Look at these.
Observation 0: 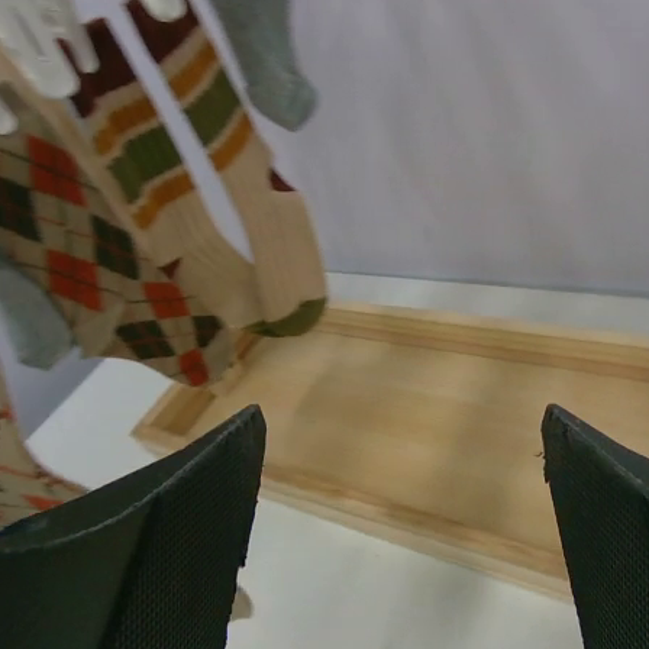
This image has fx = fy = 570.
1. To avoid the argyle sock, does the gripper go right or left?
Right.
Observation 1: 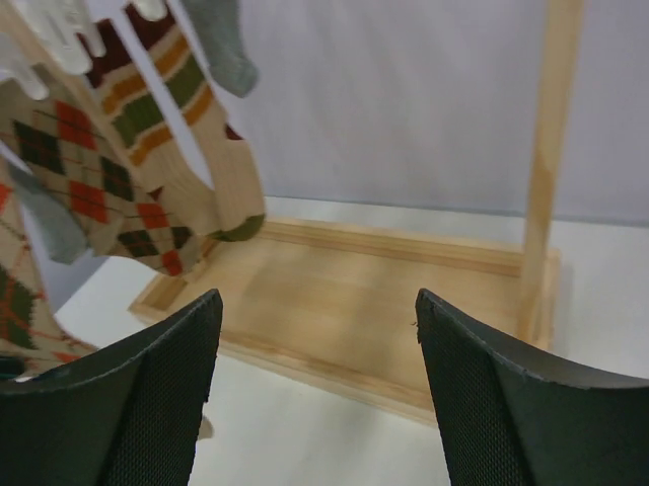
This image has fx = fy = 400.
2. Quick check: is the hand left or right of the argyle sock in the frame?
Right.
